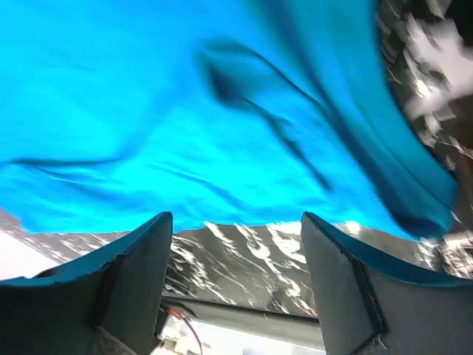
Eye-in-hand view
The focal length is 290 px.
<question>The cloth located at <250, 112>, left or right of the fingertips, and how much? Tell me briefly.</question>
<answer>About 0.9 cm to the right.</answer>
